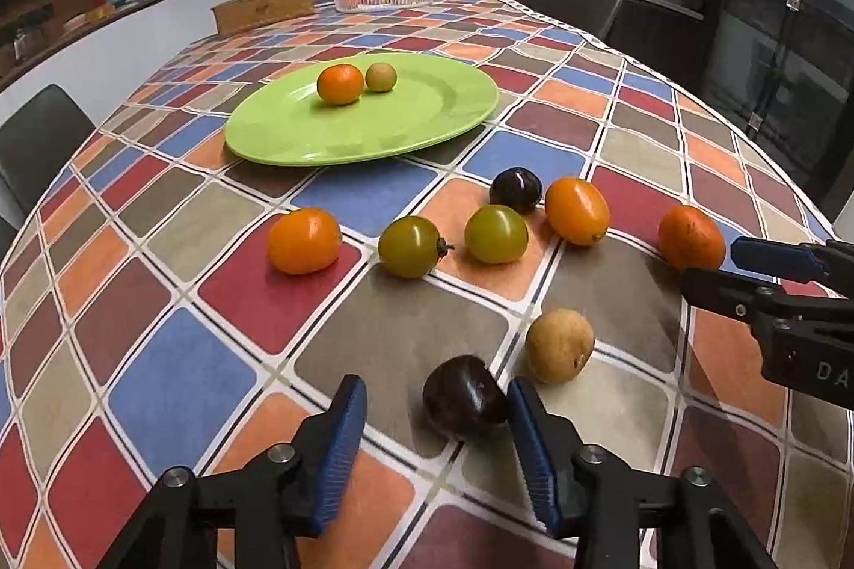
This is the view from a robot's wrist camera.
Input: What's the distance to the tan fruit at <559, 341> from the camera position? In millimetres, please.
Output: 120 millimetres
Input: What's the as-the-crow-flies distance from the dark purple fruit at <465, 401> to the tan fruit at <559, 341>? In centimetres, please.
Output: 3.8 centimetres
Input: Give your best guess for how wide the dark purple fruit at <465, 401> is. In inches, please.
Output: 1.0 inches
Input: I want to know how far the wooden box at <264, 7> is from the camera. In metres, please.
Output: 0.619 metres
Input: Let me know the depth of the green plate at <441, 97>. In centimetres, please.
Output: 27.6 centimetres
